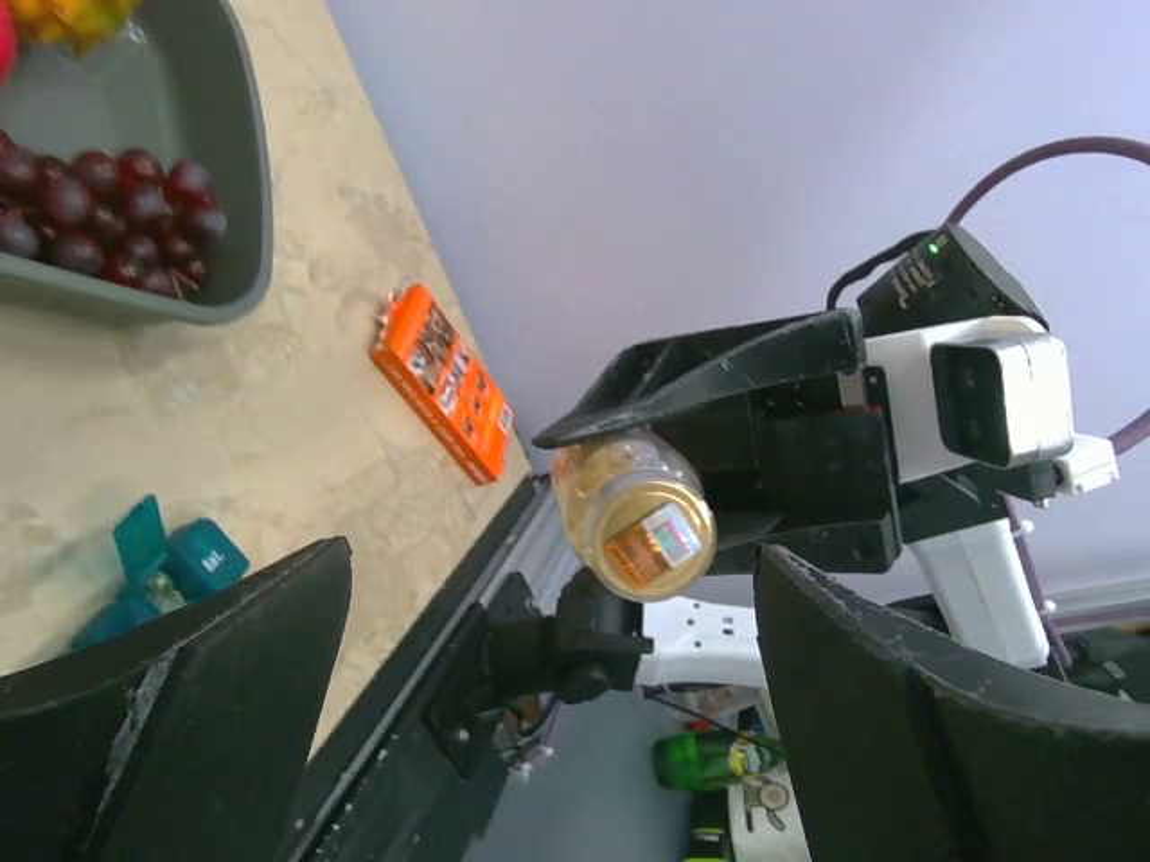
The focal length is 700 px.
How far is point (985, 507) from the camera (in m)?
0.374
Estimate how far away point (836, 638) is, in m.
0.096
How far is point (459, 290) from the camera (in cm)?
79.7
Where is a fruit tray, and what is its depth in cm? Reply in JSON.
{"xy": [166, 90], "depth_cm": 44.5}
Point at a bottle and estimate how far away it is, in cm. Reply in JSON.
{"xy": [633, 507], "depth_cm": 21.0}
